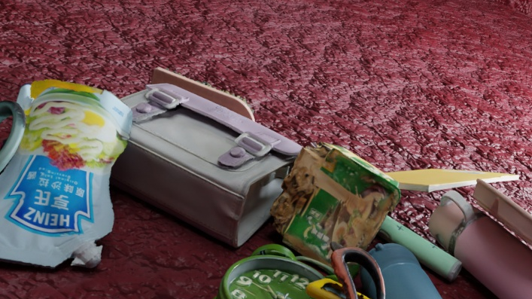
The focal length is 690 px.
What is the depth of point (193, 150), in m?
0.705
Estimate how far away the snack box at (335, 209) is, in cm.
75.0
